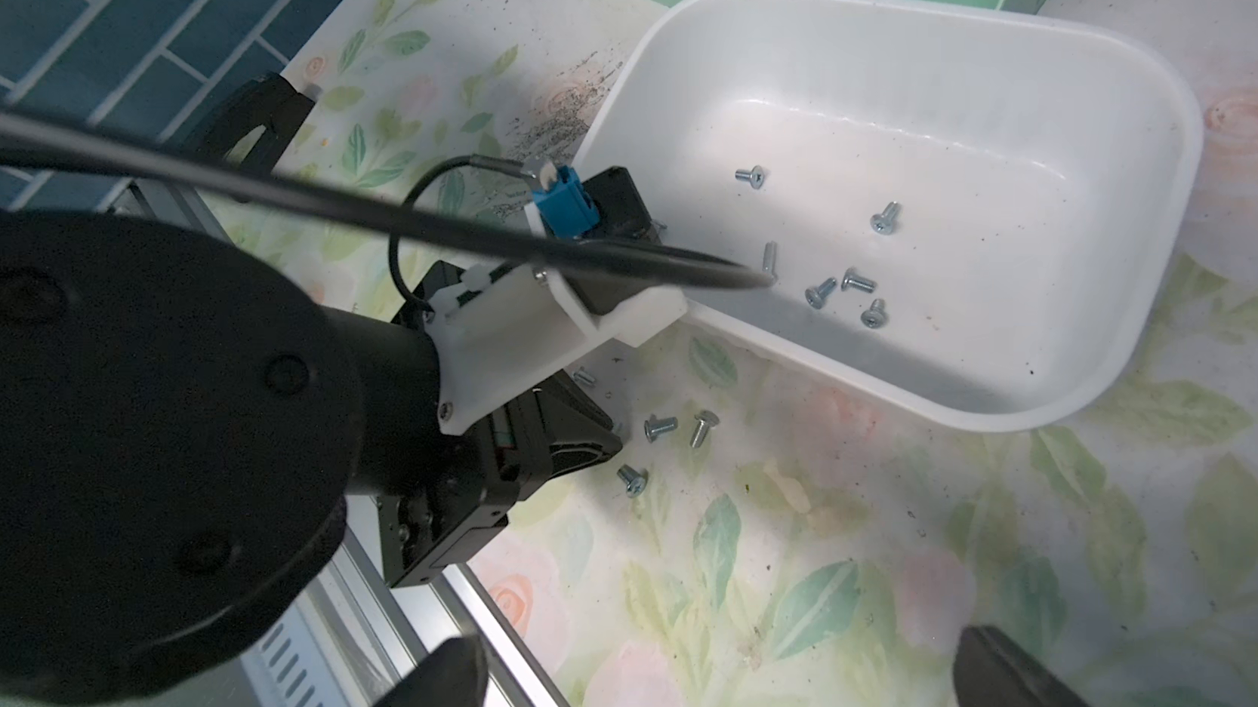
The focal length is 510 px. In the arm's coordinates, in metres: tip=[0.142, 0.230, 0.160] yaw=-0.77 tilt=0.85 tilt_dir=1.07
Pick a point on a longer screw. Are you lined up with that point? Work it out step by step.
Longer screw: at (883, 221)
Where the gripper would land if it went straight down: (802, 595)
Gap right in the picture ≈ 0.054 m
Gap up in the picture ≈ 0.170 m
Picture right, in the arm's axes = (cos(yaw), sin(yaw)) = (cos(-0.77), sin(-0.77)) = (0.718, -0.696)
Picture up, in the arm's axes = (-sin(yaw), cos(yaw)) = (0.696, 0.718)
Move = gap right × picture right + gap up × picture up = 0.054 × (0.718, -0.696) + 0.170 × (0.696, 0.718) = (0.157, 0.084) m
Goal = tip + move = (0.142, 0.230) + (0.157, 0.084) = (0.299, 0.314) m
Length of the move = √(0.157² + 0.084²) = 0.178 m
Lined up (within 0.02 m)? 0.178 ≥ 0.02, so no
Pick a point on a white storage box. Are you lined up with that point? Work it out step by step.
White storage box: at (1024, 127)
Where the gripper would land if it went straight down: (802, 595)
Gap right in the picture ≈ 0.121 m
Gap up in the picture ≈ 0.198 m
Picture right, in the arm's axes = (cos(yaw), sin(yaw)) = (cos(-0.77), sin(-0.77)) = (0.718, -0.696)
Picture up, in the arm's axes = (-sin(yaw), cos(yaw)) = (0.696, 0.718)
Move = gap right × picture right + gap up × picture up = 0.121 × (0.718, -0.696) + 0.198 × (0.696, 0.718) = (0.225, 0.058) m
Goal = tip + move = (0.142, 0.230) + (0.225, 0.058) = (0.367, 0.288) m
Length of the move = √(0.225² + 0.058²) = 0.232 m
Lined up (within 0.02 m)? 0.232 ≥ 0.02, so no
